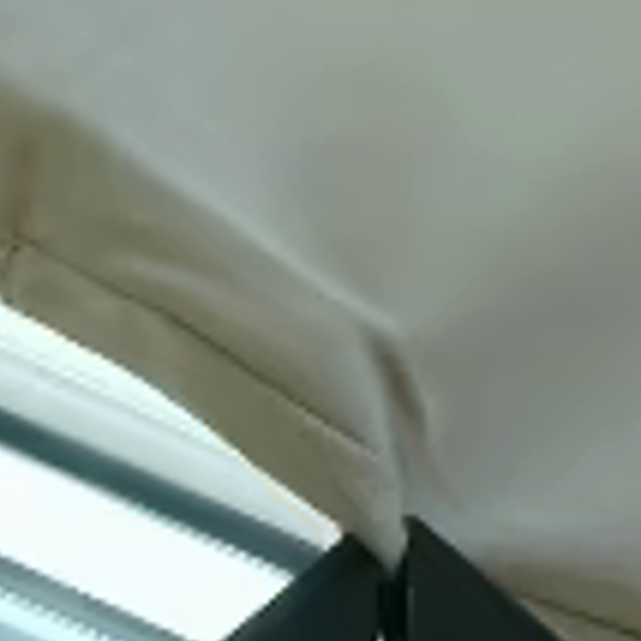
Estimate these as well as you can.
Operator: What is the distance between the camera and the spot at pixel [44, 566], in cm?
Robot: Around 31.9 centimetres.
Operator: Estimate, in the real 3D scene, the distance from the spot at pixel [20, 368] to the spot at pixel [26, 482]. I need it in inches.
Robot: Around 1.0 inches.
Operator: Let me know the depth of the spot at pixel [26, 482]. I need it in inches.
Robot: Around 12.5 inches.
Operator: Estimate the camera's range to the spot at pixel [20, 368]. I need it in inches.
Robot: Around 12.3 inches.
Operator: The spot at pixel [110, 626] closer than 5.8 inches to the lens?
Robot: No.
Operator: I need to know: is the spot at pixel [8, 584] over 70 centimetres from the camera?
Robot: No.
